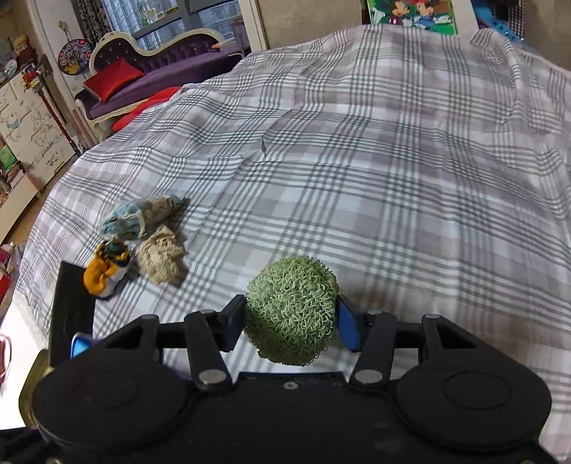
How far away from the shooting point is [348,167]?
0.326 m

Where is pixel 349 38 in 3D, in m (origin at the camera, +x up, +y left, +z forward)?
(0.479, -0.136, 0.506)

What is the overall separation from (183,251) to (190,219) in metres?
0.053

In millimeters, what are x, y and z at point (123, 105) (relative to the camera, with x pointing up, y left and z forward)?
(898, 1158, 1393)

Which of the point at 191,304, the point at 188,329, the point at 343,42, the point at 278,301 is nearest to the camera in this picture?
the point at 188,329

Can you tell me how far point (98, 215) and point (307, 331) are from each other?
46.9 cm

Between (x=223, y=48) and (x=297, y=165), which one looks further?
(x=223, y=48)

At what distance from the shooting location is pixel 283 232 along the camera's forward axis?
0.937 feet

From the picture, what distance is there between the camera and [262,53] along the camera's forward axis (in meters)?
0.637

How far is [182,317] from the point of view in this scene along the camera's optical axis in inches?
10.00

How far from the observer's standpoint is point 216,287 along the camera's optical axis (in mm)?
265

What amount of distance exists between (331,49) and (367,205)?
0.530 m

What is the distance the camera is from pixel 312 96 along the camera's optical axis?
0.468 metres

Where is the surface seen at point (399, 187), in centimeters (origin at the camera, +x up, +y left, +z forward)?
(5.8, -12.5, 29.5)

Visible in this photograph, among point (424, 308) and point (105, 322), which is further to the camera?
point (105, 322)

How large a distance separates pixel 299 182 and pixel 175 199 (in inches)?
6.91

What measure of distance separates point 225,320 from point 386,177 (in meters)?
0.272

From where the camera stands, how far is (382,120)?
43.3 cm

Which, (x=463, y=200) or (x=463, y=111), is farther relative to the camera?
(x=463, y=111)

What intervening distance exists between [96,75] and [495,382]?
2429 mm

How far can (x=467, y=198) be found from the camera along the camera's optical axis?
277 mm

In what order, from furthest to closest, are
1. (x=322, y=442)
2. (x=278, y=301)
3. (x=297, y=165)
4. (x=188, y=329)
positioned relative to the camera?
(x=297, y=165), (x=278, y=301), (x=188, y=329), (x=322, y=442)

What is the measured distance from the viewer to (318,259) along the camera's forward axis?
257mm
